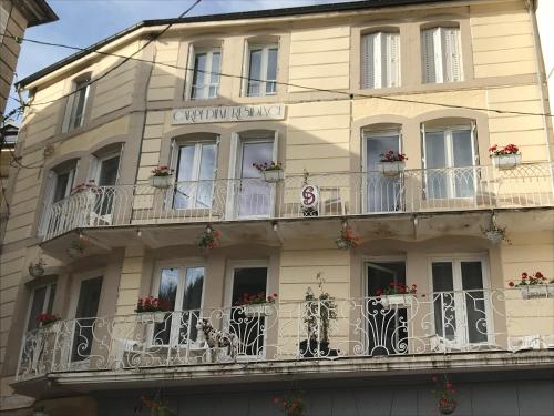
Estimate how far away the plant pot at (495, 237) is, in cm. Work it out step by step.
Edge pixels: (485, 235), (504, 235)
True span ≈ 33.7 cm
Apparent span = 504 - 485 = 19 px
Focal length ≈ 760 px
Depth = focal length · true span / apparent span = 760 · 33.7 / 19 = 1348.0 cm
